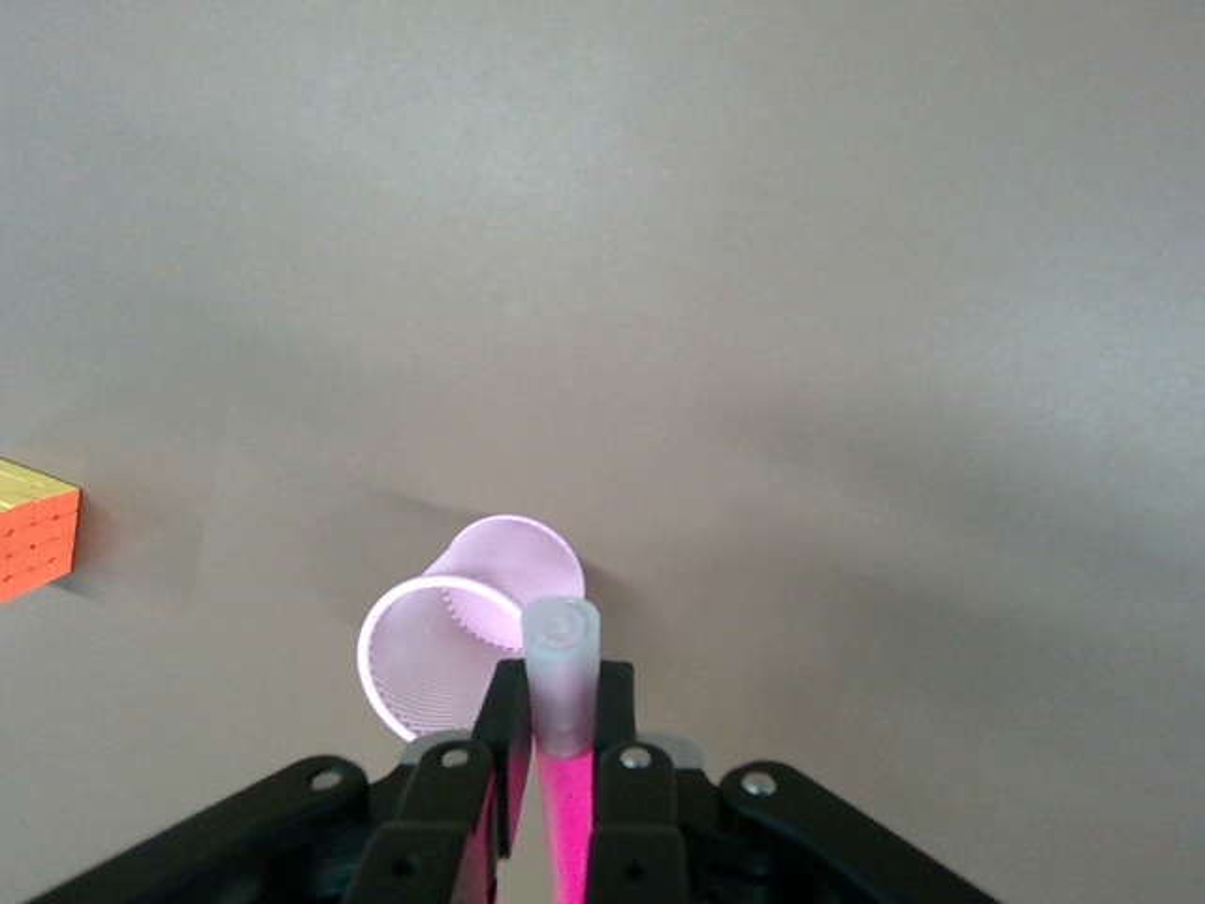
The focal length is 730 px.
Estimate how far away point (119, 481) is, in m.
0.437
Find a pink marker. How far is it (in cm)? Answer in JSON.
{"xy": [562, 650], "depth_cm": 14.5}
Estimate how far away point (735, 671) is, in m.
0.406
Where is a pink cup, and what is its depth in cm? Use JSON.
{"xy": [437, 635], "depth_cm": 39.3}
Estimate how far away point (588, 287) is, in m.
0.370
